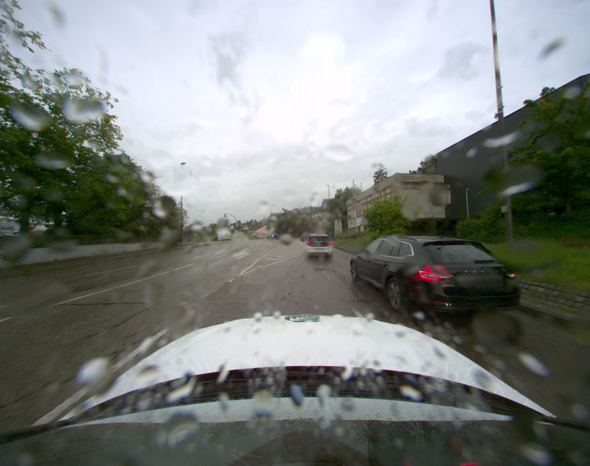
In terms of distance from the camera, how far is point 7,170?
40.7 ft

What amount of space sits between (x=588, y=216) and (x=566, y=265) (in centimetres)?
915

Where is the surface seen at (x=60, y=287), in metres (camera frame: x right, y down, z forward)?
(-7.50, 1.74, 6.94)

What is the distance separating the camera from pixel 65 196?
13.1 m

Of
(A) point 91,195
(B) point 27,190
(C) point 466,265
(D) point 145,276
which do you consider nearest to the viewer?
(C) point 466,265

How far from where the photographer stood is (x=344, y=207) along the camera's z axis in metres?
41.9

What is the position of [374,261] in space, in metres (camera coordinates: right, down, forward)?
(1.84, 0.72, 5.40)

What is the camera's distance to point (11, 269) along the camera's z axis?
1067 cm

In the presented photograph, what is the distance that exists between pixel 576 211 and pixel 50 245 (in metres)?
29.9

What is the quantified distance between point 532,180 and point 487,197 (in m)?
11.0

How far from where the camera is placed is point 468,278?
3.10m

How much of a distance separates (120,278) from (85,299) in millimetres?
3034

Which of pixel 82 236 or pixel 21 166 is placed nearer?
pixel 21 166

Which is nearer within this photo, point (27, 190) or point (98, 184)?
point (27, 190)

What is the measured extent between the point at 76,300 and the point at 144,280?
97.2 inches

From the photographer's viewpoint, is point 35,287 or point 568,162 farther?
point 568,162

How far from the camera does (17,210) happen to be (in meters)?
12.2

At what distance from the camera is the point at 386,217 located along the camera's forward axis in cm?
1392

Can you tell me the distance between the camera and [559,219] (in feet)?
36.6

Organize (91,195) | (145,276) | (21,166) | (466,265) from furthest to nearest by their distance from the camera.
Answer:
(91,195) > (21,166) > (145,276) > (466,265)

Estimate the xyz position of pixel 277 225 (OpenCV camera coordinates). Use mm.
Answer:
(-6813, -1882, 69725)

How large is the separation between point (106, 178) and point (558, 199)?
2811cm

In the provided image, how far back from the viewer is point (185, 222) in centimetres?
2639
